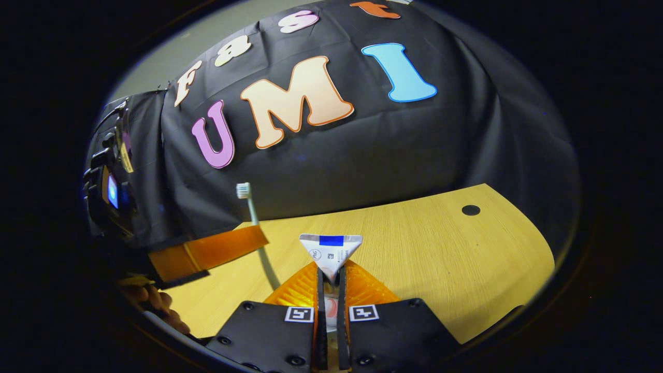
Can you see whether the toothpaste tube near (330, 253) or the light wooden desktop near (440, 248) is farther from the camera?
light wooden desktop
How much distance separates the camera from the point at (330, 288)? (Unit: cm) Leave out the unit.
9.9
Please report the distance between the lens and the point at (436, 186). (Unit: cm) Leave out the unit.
47.2
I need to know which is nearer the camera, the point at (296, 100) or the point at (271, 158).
point at (296, 100)
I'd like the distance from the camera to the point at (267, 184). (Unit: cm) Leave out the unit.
59.9
